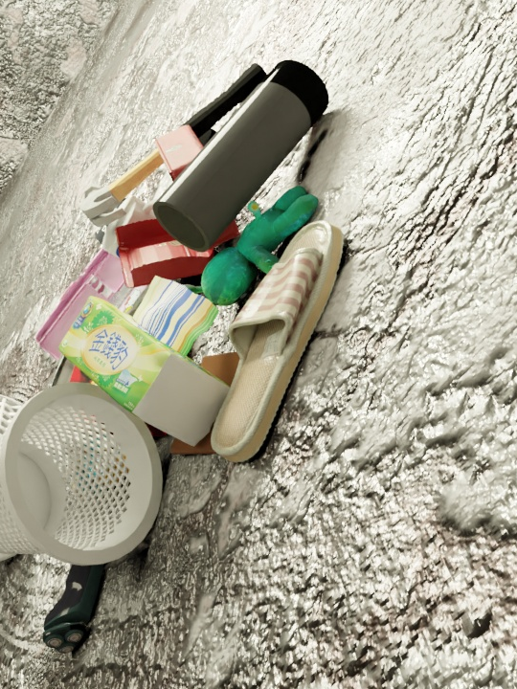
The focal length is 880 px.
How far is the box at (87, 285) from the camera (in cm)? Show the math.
Edges: (120, 259), (43, 350)
Actual span parallel to the image plane ≈ 18.8 cm
Apparent span = √((120 - 43)² + (350 - 259)²) = 119 px
Distance = focal length × actual span / apparent span = 880 × 18.8 / 119 = 139.0 cm
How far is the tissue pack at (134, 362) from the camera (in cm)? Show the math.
Edges: (72, 324), (214, 422)
Actual span parallel to the image plane ≈ 19.0 cm
Apparent span = √((214 - 72)² + (422 - 324)²) = 173 px
Distance = focal length × actual span / apparent span = 880 × 19.0 / 173 = 96.6 cm
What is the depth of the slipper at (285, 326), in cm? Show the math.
Edges: (321, 221), (218, 455)
Actual span parallel to the image plane ≈ 25.7 cm
Apparent span = √((321 - 218)² + (455 - 221)²) = 256 px
Distance = focal length × actual span / apparent span = 880 × 25.7 / 256 = 88.3 cm
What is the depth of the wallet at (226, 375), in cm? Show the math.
Edges: (219, 354), (190, 455)
Actual span parallel to the image plane ≈ 11.6 cm
Apparent span = √((219 - 190)² + (455 - 354)²) = 105 px
Distance = focal length × actual span / apparent span = 880 × 11.6 / 105 = 97.2 cm
